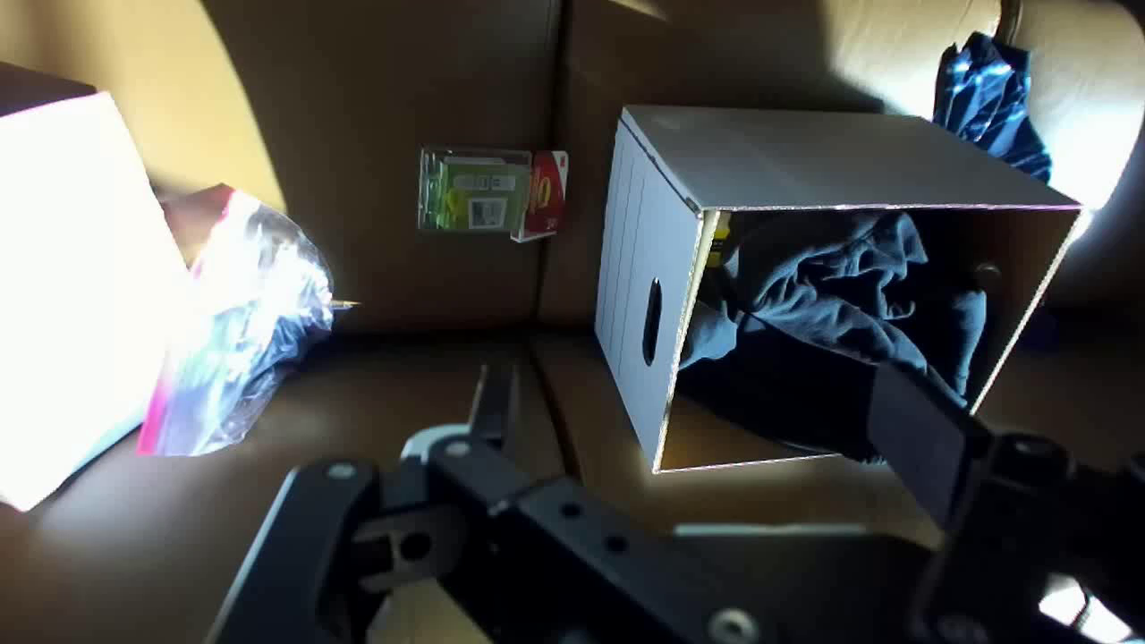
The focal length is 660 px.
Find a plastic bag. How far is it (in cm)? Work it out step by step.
Location: (260, 316)
Edge pixels: (214, 450), (286, 216)
Size in the image = sqrt((286 - 214)^2 + (450 - 216)^2) = 245 px
Physical size: about 24.7 cm
Depth = focal length * physical size / size in the image = 660 * 24.7 / 245 = 66.5 cm
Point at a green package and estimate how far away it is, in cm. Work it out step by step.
Location: (475, 180)
Edge pixels: (419, 188), (528, 193)
Size in the image = sqrt((528 - 419)^2 + (193 - 188)^2) = 109 px
Physical size: about 12.2 cm
Depth = focal length * physical size / size in the image = 660 * 12.2 / 109 = 73.9 cm
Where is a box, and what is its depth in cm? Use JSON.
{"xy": [709, 162], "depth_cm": 62.4}
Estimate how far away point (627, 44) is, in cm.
71.9
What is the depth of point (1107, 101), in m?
0.91
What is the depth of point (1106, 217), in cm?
101.9
